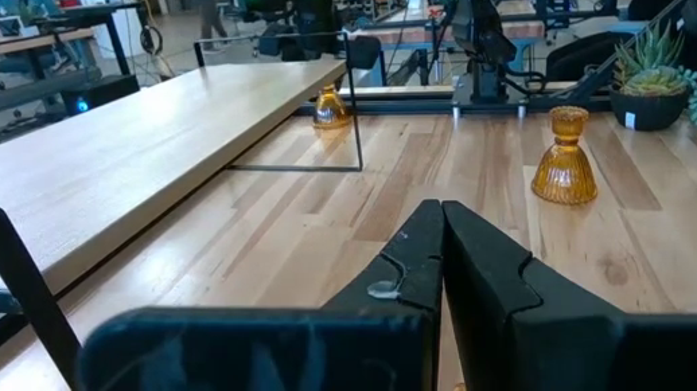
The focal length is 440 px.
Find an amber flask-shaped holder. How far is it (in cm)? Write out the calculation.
Location: (563, 184)
Opposite edges: (564, 106), (564, 203)
Apparent size = 203 − 106 = 97 px
Real size ≈ 10.3 cm
Distance = focal length × real size / apparent size = 440 × 10.3 / 97 = 46.7 cm
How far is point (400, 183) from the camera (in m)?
0.532
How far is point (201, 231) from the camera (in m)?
0.472
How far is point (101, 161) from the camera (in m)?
0.280
